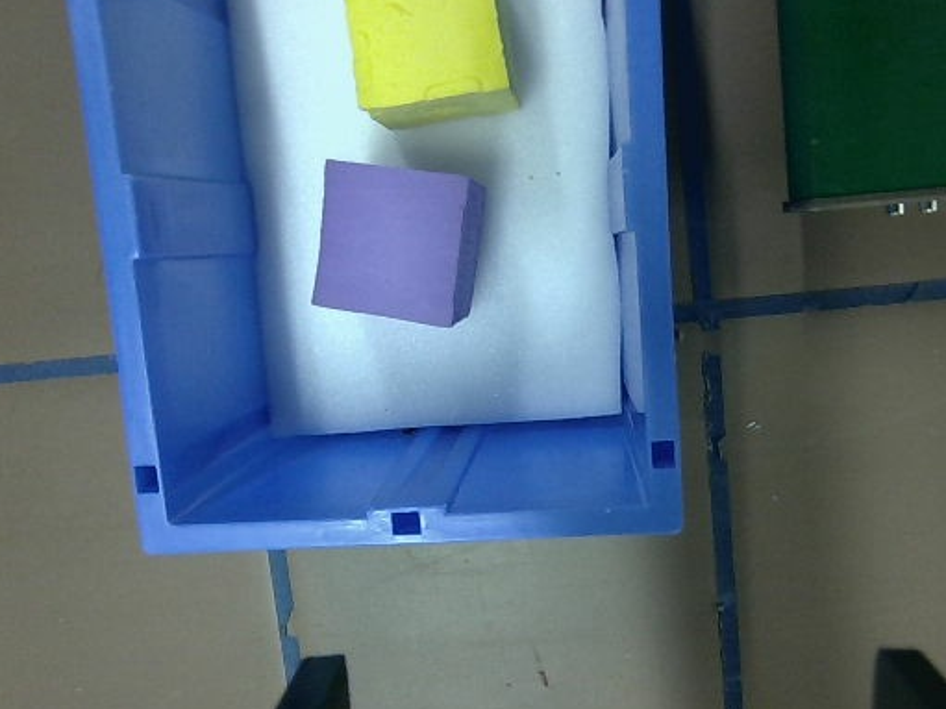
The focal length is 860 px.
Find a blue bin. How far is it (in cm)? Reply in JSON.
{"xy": [219, 484], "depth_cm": 36.1}
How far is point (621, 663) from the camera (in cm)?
47.1
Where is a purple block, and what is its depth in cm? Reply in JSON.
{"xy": [398, 243], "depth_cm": 34.5}
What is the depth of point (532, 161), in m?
0.399
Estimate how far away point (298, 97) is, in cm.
39.7
